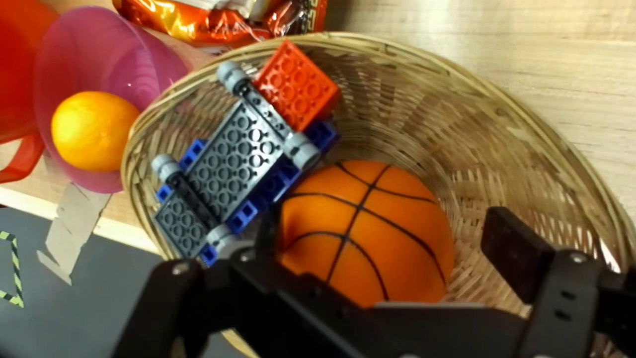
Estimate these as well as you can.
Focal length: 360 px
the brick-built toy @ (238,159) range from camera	0.157 m
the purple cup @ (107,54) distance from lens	0.257 m
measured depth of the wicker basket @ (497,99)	0.131 m
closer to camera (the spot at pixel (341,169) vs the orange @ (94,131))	The spot at pixel (341,169)
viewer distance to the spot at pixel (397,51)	0.141 m
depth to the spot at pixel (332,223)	0.142 m
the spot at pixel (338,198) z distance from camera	0.147 m
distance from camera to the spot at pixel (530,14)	0.177 m
